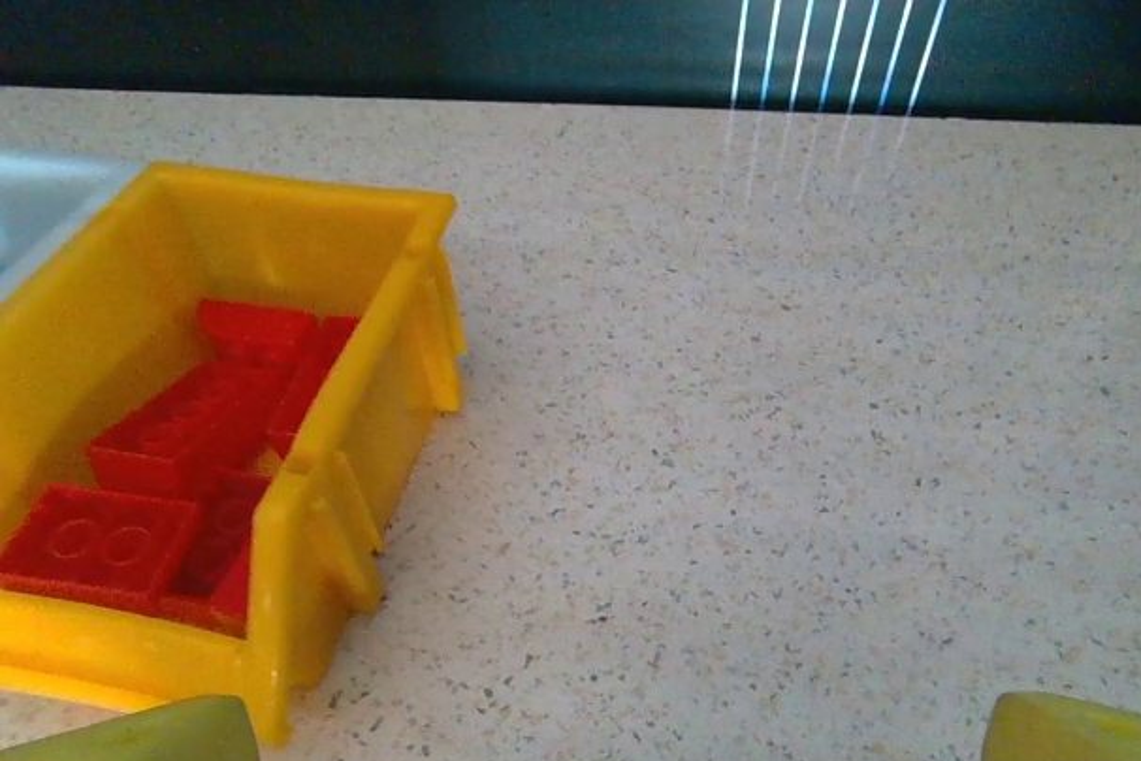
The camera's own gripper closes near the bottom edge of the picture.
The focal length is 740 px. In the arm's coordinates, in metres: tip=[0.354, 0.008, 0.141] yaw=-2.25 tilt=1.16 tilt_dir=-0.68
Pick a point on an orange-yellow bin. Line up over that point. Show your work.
Orange-yellow bin: at (98, 330)
Where the gripper would land: below the image
Gap right in the image ≈ -0.174 m
Gap up in the image ≈ 0.160 m
Image right, in the arm's axes = (cos(yaw), sin(yaw)) = (cos(-2.25), sin(-2.25)) = (-0.628, -0.778)
Image up, in the arm's axes = (-sin(yaw), cos(yaw)) = (0.778, -0.628)
Move = gap right * image right + gap up * image up = -0.174 * (-0.628, -0.778) + 0.160 * (0.778, -0.628) = (0.234, 0.035) m
Goal = tip + move = (0.354, 0.008) + (0.234, 0.035) = (0.588, 0.043) m
Distance to move = sqrt(0.234^2 + 0.035^2) = 0.237 m
Lined up before the move (within 0.02 m)? 0.237 >= 0.02, so no
